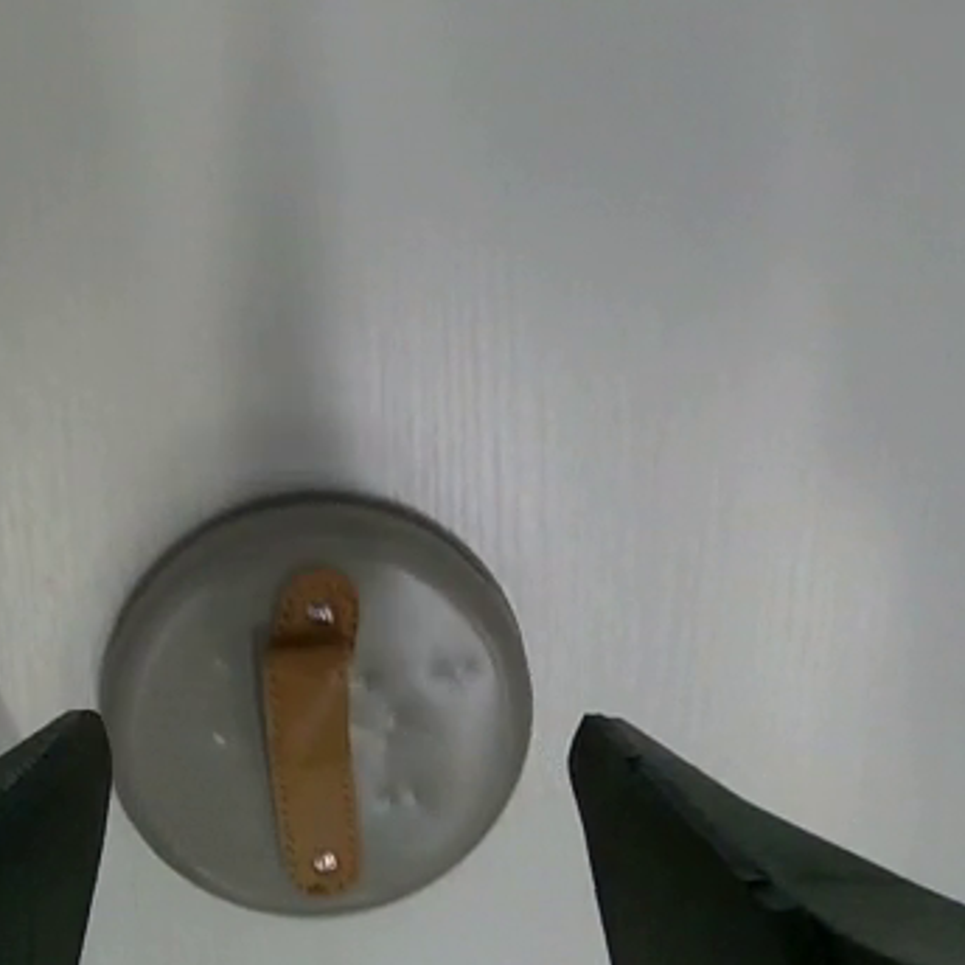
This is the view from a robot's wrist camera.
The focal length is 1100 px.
Operator: How far away along the pointing direction is the round grey lid at x=315, y=730 from the gripper fingertips in inches? Number only.
Robot: 2.3
Operator: Give the lateral move that would center the gripper on the round grey lid at x=315, y=730. (Unit: inches) Number only. Use signs: + is right.
Robot: -0.4
